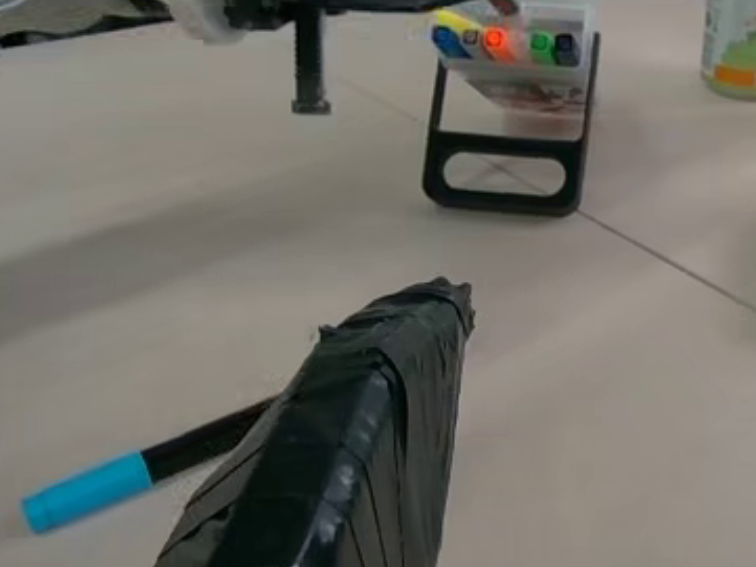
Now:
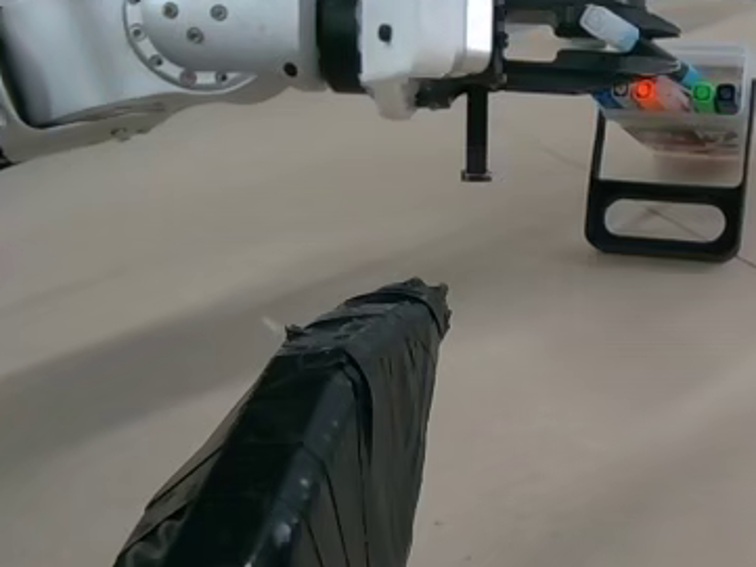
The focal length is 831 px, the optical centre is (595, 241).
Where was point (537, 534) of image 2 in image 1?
hidden
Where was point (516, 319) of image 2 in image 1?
[347, 272]
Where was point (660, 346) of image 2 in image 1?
[496, 297]
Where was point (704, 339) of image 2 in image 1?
[541, 291]
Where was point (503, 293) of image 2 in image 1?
[336, 247]
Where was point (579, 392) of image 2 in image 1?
hidden
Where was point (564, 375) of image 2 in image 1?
hidden
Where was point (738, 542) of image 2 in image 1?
[560, 485]
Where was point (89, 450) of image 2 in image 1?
out of view
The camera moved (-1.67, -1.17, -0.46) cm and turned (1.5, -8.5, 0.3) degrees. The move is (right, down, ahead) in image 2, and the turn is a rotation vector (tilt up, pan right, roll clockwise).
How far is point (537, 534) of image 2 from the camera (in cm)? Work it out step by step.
In image 1: hidden, so can't triangulate
Estimated depth ~ 26.0 cm
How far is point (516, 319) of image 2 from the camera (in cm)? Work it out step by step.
In image 1: (347, 272)
Lens distortion: small
Without the rotation = (347, 272) rotated by (-1.5, 8.5, -0.3) degrees = (476, 293)
Shift in x = 476 - 516 = -40 px
Pixels from centre = 476 - 595 = -119 px
Depth = (focal length * move right - pixels from centre * move ahead) / shift = (831 * (-1.67) - (-119) * (-0.46)) / (-40) = (-1387.77 - 54.74) / (-40) = -1442.51 / (-40) = 36.1 cm
